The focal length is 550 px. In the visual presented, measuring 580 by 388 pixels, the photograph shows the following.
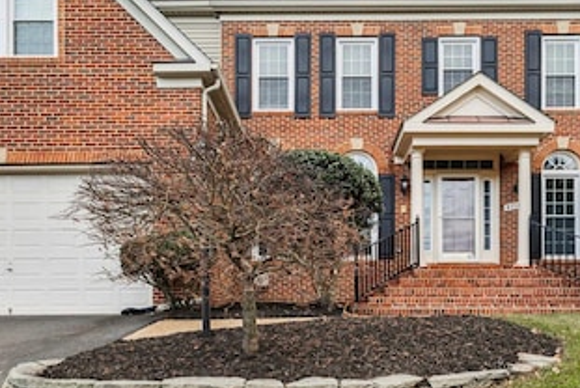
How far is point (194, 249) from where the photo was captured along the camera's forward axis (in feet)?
14.8

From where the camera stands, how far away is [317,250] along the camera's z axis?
183 inches

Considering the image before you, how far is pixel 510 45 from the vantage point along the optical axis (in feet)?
41.7

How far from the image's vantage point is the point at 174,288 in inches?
323

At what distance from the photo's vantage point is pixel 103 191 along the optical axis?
4806mm

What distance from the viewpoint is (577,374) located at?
4.32 metres

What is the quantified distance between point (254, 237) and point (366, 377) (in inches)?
52.7

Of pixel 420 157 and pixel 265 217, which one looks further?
pixel 420 157

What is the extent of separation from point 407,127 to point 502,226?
3.41m

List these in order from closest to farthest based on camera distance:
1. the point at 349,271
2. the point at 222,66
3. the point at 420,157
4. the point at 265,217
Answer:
the point at 265,217 < the point at 349,271 < the point at 420,157 < the point at 222,66

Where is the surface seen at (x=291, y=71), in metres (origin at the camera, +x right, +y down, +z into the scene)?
(0.06, -2.85, 13.04)

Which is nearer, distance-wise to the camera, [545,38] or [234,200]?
[234,200]

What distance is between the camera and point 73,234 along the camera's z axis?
9.04 m

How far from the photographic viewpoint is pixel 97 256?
908 cm

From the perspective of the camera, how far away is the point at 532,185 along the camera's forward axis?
12.4 meters

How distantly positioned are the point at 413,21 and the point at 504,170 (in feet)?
13.4

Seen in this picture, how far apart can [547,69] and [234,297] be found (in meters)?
9.13

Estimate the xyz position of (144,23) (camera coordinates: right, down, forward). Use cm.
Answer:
(-236, -278, 922)

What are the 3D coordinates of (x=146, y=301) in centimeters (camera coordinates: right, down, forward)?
(-233, 176, 902)

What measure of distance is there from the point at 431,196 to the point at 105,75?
720 centimetres

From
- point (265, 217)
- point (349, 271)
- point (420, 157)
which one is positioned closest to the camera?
point (265, 217)

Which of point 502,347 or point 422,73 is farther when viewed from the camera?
point 422,73

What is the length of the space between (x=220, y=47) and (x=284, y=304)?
6.93m
